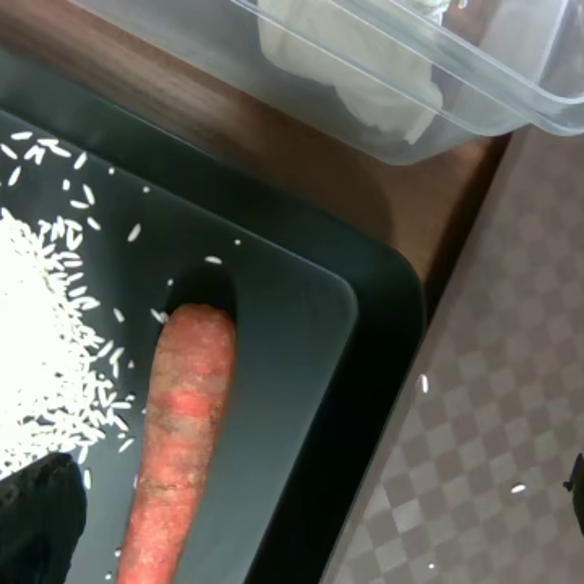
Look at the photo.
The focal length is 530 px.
Input: How far in front of the tool tip does the black tray located at (x=322, y=309) sit along the gripper's pointing direction, ignoring sideways offset?
Output: roughly 11.8 centimetres
Input: So if I just push forward from here, do I pass within 1 centimetre of the black tray located at (x=322, y=309)?
Output: no
